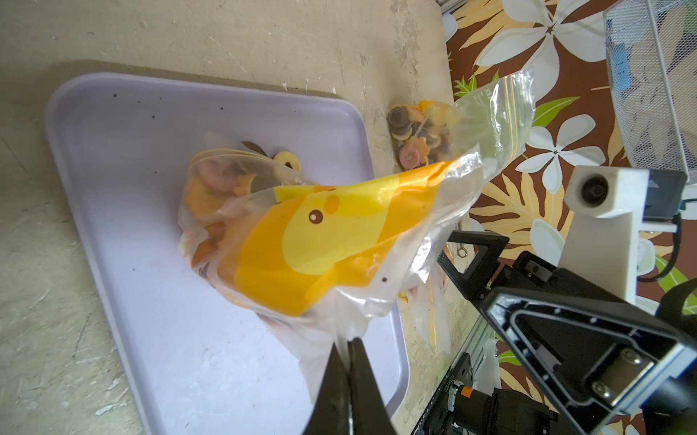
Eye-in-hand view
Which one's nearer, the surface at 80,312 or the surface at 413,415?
The surface at 80,312
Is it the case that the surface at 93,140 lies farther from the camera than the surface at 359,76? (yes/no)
No
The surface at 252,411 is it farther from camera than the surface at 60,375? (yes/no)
Yes
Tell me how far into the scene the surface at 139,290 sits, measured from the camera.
0.157 m
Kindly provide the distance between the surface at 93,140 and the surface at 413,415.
0.483 m
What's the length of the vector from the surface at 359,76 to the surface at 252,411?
0.369 m
